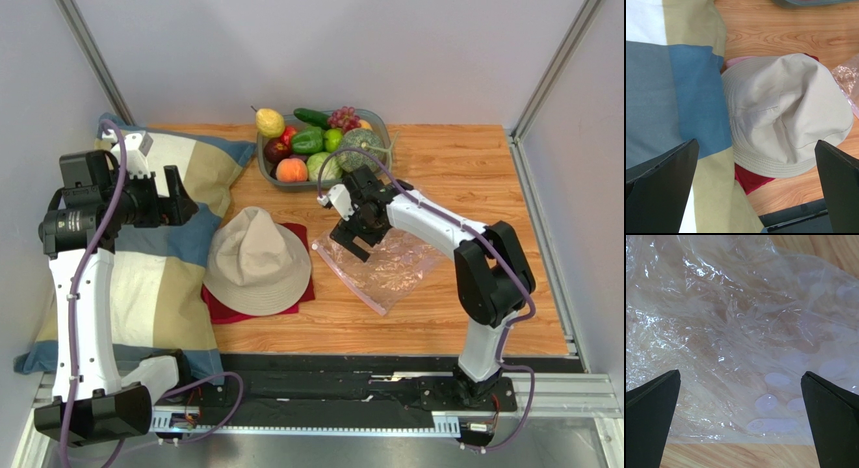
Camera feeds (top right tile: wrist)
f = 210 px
**what's the side-to-side gap from the fingers to the beige bucket hat located at (786, 112)
Give it in cm. Digits only. Count right as positive.**
4.5

**depth from camera for the beige bucket hat located at (786, 112)
Give it in cm. Digits only.**
33.7

